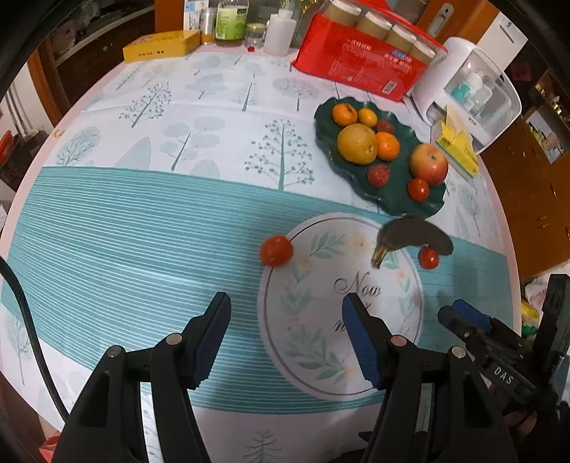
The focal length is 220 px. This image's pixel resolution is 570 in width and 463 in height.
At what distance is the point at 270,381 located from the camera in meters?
0.167

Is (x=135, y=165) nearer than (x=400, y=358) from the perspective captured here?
No

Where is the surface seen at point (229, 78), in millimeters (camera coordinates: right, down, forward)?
(-98, -294, 305)

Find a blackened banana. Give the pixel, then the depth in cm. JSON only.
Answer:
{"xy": [412, 238], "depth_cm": 22.8}

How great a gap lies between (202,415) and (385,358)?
6.84 inches

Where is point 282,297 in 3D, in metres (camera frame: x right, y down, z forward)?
(-0.001, 0.051, 0.197)

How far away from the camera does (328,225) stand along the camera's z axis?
9.24 inches

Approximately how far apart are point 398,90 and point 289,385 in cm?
59.1

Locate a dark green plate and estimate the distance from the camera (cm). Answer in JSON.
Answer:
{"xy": [328, 121], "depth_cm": 28.5}

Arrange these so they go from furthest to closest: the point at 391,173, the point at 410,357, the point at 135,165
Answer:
the point at 391,173, the point at 135,165, the point at 410,357

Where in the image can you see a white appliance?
[470, 78]

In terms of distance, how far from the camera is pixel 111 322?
0.148 meters

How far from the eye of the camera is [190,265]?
0.188 metres

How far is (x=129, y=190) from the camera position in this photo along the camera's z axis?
0.646 feet

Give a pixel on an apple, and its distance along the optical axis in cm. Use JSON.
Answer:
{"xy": [429, 164], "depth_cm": 25.9}

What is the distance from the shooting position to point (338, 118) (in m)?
0.281

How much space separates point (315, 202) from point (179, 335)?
0.660 feet

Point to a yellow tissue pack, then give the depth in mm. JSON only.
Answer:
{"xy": [457, 149], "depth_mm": 336}

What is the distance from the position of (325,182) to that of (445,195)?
0.855 feet

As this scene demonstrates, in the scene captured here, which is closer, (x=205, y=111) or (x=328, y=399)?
(x=328, y=399)

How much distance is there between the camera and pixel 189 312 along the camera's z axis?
0.173 meters

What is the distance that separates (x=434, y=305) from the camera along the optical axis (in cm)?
23.2

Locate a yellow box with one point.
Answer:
[160, 45]
